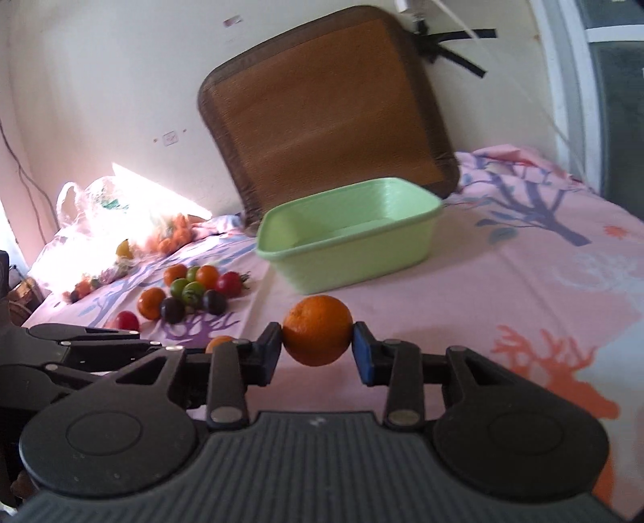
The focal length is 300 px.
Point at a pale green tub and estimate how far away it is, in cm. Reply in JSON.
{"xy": [336, 218], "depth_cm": 38.3}
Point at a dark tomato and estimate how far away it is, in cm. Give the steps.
Pixel: (229, 284)
Endpoints: (217, 281), (242, 287)
Size in the image = sqrt((242 - 217)**2 + (287 - 281)**2) = 26 px
Actual size ~ 2.7 cm
Distance = focal length * actual size / size in the image = 300 * 2.7 / 26 = 31.2 cm
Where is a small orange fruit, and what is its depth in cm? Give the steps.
Pixel: (318, 327)
Endpoints: (317, 295), (317, 365)
Size in the image = 365 - 295 = 70 px
Actual size ~ 3.2 cm
Distance = focal length * actual size / size in the image = 300 * 3.2 / 70 = 13.7 cm
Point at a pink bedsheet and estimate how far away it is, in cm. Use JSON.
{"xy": [531, 276], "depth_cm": 19.5}
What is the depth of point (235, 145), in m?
0.496
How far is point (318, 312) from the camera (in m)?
0.128
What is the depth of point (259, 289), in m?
0.294
